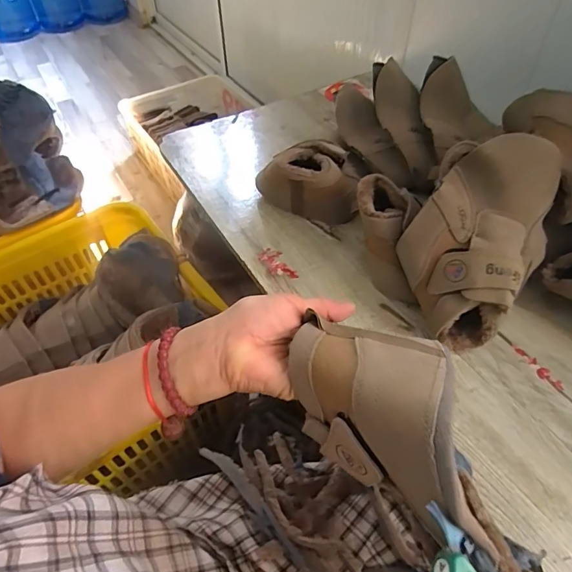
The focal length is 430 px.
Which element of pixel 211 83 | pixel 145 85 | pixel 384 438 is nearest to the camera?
pixel 384 438

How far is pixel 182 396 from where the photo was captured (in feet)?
1.026

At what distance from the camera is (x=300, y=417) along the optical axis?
82.2 cm

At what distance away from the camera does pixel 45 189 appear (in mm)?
989

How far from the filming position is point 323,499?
1.450 ft

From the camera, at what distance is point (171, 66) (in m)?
2.534

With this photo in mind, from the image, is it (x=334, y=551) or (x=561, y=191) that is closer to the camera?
(x=334, y=551)

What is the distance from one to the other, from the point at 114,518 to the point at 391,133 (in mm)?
635

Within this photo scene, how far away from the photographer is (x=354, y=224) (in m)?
0.694

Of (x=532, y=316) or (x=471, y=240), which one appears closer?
(x=471, y=240)

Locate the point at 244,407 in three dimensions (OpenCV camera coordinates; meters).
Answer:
(-0.081, 0.237, 0.861)

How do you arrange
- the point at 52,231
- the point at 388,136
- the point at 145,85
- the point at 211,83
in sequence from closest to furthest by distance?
the point at 388,136 < the point at 52,231 < the point at 211,83 < the point at 145,85

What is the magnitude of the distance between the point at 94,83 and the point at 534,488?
267.8 cm

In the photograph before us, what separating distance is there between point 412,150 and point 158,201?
1130mm

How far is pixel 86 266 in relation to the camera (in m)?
1.003

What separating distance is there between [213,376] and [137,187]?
59.77 inches

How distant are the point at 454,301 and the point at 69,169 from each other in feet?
2.937

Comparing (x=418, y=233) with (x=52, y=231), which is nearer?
(x=418, y=233)

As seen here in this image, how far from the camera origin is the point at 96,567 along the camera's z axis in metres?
0.248

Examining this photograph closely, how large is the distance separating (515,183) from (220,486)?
0.474m

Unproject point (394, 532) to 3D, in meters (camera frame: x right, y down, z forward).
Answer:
(0.106, 0.238, 0.430)

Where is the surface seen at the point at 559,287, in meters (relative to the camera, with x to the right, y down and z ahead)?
(0.347, 0.002, 0.543)

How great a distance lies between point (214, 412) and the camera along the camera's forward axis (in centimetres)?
79.5
